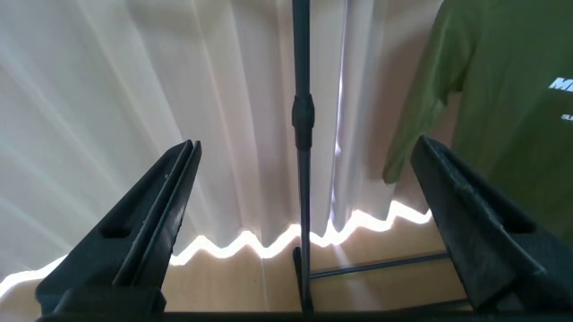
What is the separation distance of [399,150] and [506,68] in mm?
297

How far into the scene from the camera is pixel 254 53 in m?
0.62

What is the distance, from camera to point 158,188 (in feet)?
0.38

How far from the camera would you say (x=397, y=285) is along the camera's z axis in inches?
39.93

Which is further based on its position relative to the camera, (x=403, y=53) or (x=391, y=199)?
(x=391, y=199)

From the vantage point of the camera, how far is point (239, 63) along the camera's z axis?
0.61 metres

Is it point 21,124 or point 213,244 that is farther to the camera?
point 213,244

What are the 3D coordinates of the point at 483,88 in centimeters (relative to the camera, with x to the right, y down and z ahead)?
(32.2, -11.2, 46.3)

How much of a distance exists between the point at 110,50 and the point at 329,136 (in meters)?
0.53

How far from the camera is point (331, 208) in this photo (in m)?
1.07

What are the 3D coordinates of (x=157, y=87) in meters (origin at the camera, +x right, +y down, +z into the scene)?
(-0.264, -0.151, 0.621)

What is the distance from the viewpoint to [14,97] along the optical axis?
618mm

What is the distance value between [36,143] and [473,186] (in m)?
0.89

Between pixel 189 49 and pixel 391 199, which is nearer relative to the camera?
pixel 189 49

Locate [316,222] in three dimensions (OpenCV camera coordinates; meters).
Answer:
(0.129, 0.240, 1.105)

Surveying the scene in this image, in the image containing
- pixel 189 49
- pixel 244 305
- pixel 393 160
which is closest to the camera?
pixel 189 49

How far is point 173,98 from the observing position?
64.7 cm

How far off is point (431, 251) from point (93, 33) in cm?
121.1

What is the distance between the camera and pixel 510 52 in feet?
1.35

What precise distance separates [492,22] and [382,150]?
474 mm

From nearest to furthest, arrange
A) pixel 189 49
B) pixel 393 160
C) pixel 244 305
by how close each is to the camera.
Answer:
pixel 189 49 < pixel 393 160 < pixel 244 305

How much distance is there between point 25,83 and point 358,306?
3.541ft

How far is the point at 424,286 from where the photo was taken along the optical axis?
1.00m
